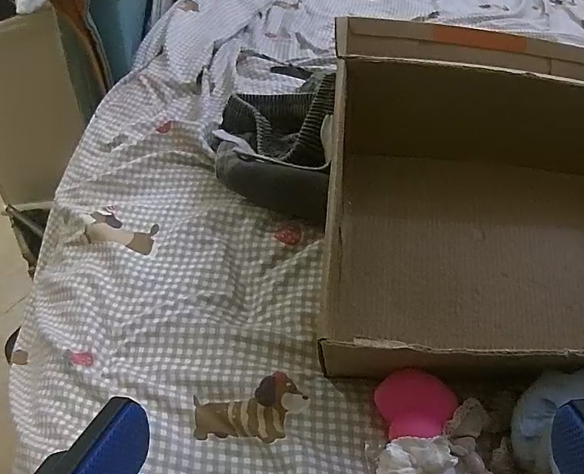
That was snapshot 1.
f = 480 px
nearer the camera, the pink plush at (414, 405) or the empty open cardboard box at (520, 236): pink plush
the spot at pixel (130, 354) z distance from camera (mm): 313
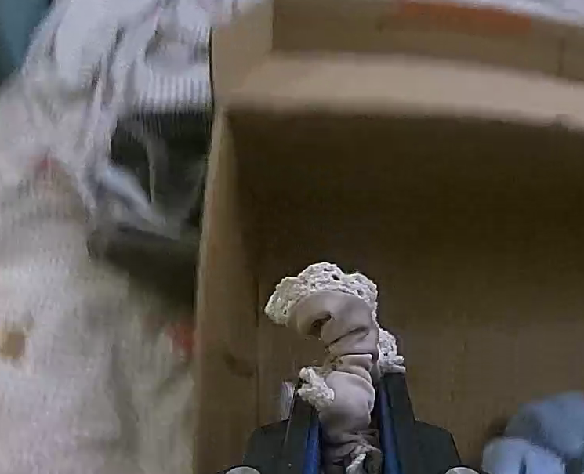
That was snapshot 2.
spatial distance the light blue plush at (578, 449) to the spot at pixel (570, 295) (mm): 95
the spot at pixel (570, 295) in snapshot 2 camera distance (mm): 235
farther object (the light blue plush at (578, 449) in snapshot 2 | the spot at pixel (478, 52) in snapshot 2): spot at pixel (478, 52) in snapshot 2
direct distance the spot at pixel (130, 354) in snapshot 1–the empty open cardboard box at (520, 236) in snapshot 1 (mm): 296
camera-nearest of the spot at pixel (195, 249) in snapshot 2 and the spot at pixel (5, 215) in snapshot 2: spot at pixel (195, 249) in snapshot 2
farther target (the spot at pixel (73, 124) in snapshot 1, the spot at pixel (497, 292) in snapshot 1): spot at pixel (73, 124) in snapshot 1
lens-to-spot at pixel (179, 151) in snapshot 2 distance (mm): 341
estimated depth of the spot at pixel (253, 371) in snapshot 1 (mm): 290
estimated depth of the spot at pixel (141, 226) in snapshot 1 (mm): 406
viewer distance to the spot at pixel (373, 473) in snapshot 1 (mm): 243
